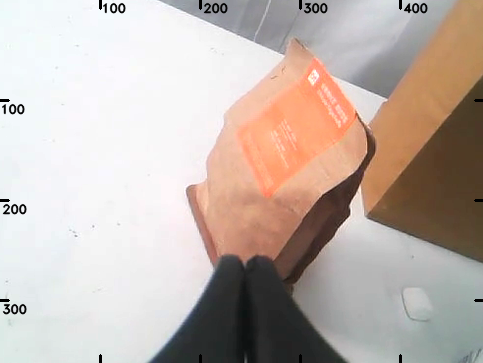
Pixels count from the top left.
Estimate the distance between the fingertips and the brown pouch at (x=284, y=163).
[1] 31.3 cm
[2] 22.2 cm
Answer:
2
